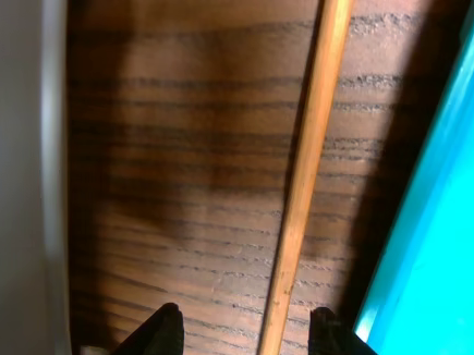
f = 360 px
### Locate a chopstick with one point. Not visible? Then just say N/A.
(301, 186)

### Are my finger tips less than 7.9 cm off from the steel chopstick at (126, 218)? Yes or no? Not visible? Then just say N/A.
N/A

